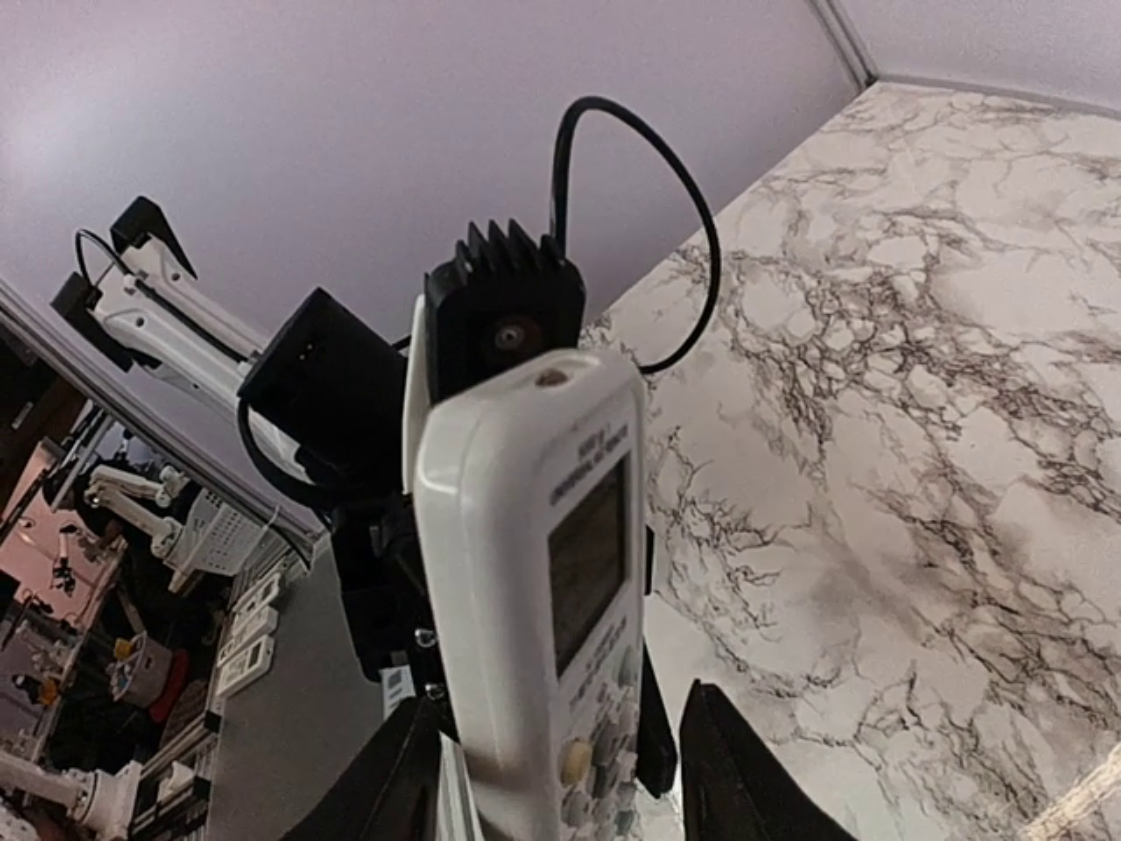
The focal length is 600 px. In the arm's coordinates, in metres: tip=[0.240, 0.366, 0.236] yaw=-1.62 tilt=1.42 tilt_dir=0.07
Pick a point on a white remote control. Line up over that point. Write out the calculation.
White remote control: pixel (528, 489)
Where the gripper would land: (863, 836)
Offset right in the image ~ 0.028 m, ignoring height (the point only appears left of the landing spot because of the viewpoint)
Offset up in the image ~ 0.006 m
Image right, in the arm's axes = (cos(yaw), sin(yaw)) = (cos(-1.62), sin(-1.62)) = (-0.049, -0.999)
Image up, in the arm's axes = (-sin(yaw), cos(yaw)) = (0.999, -0.049)
Move = offset right * image right + offset up * image up = 0.028 * (-0.049, -0.999) + 0.006 * (0.999, -0.049) = (0.005, -0.028) m
Goal = tip + move = (0.240, 0.366) + (0.005, -0.028) = (0.245, 0.338) m
Length of the move = sqrt(0.005**2 + (-0.028)**2) = 0.028 m
Lined up already (within 0.02 m)? 0.028 >= 0.02, so no
